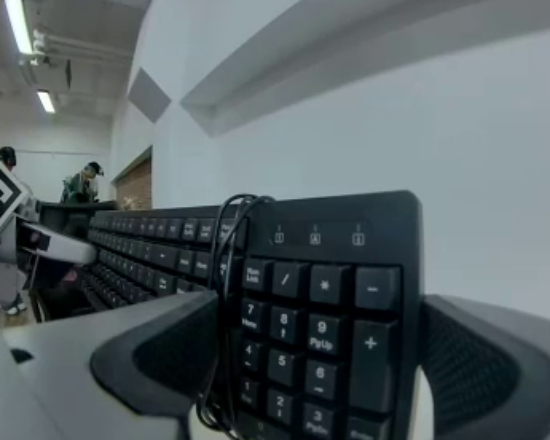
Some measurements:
measured distance the surface at (434,364) to the surface at (429,147): 414 mm
further back: the surface at (429,147) or the surface at (402,370): the surface at (429,147)
the surface at (341,375) or the surface at (506,252) in front: the surface at (341,375)
the surface at (147,144) camera range: 1625 mm
sensor-to-surface at (434,364) distance: 79 mm
the surface at (286,209) depth: 113 mm
